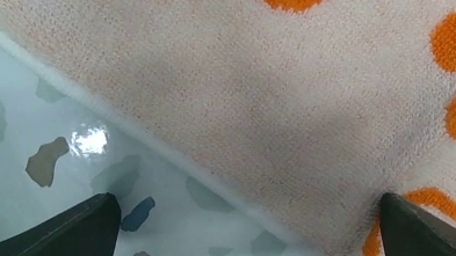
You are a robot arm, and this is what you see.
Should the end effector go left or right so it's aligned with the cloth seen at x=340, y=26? Right.
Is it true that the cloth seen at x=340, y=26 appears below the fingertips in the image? No.
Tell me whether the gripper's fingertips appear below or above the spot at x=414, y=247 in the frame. Above.
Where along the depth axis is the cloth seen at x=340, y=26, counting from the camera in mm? Approximately 131 mm.
